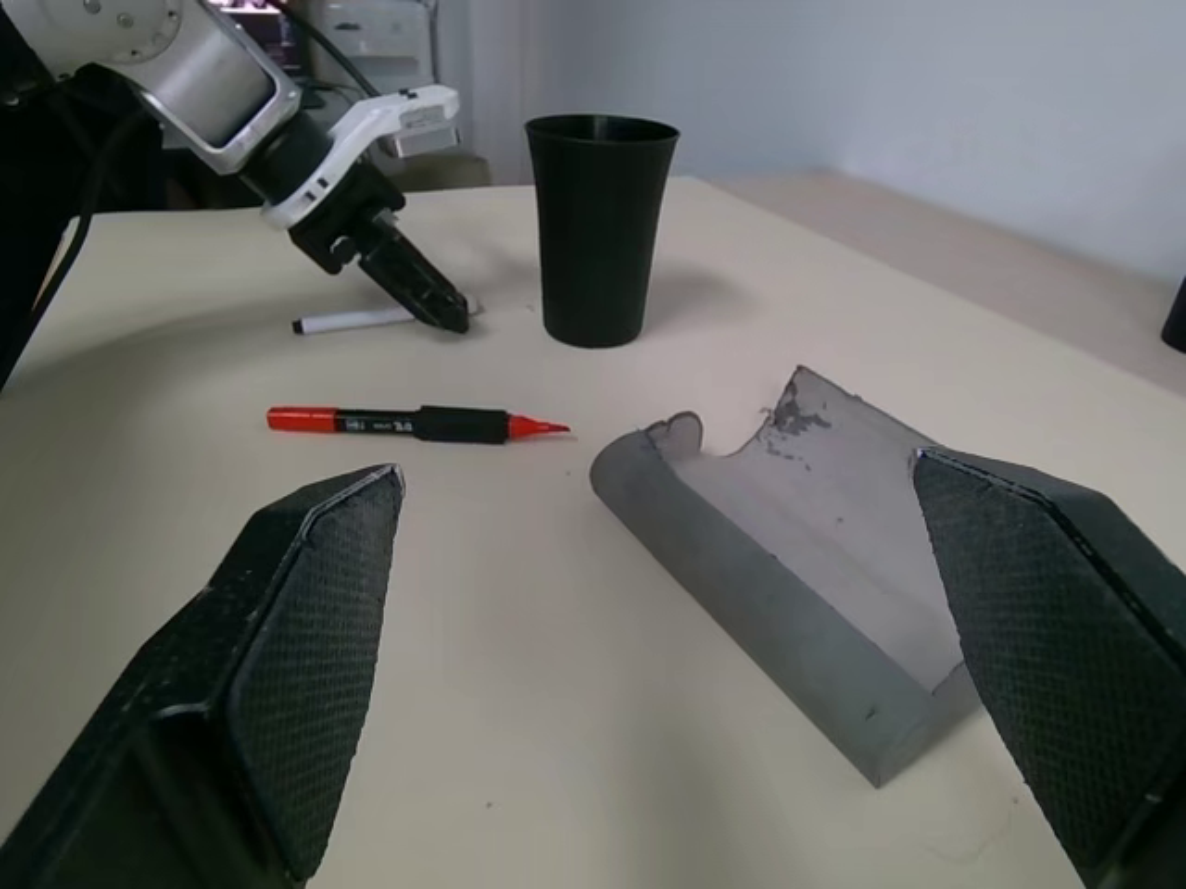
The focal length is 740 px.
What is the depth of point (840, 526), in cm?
28.5
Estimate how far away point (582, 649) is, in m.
0.231
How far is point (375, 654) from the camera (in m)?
0.090
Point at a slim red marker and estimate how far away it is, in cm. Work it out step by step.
Location: (430, 425)
Endpoints: (267, 413), (565, 432)
Size in pixels = √((565 − 267)² + (432 − 413)²) = 299 px
Real size ≈ 13.4 cm
Distance = focal length × real size ÷ size in pixels = 740 × 13.4 ÷ 299 = 33.2 cm
